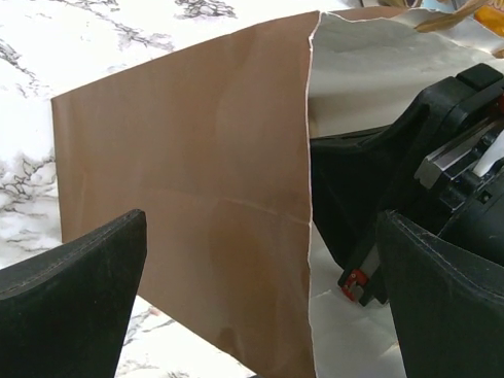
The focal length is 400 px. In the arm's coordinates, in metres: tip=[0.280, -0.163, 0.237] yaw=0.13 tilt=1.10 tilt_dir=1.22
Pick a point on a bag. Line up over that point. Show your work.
Bag: pixel (191, 137)
Where the gripper would land: (80, 200)
Offset right in the image ≈ -0.014 m (measured parallel to the ground, though from here the point appears right of the landing spot)
Offset up in the image ≈ 0.032 m
Image right, in the arm's axes = (cos(yaw), sin(yaw)) = (cos(0.13), sin(0.13)) = (0.992, 0.130)
Image up, in the arm's axes = (-sin(yaw), cos(yaw)) = (-0.130, 0.992)
Move = offset right × image right + offset up × image up = -0.014 × (0.992, 0.130) + 0.032 × (-0.130, 0.992) = (-0.018, 0.030) m
Target = tip + move = (0.280, -0.163) + (-0.018, 0.030) = (0.262, -0.133) m
Distance to move = √((-0.018)² + 0.030²) = 0.035 m
Already lined up (within 0.02 m)? 0.035 ≥ 0.02, so no
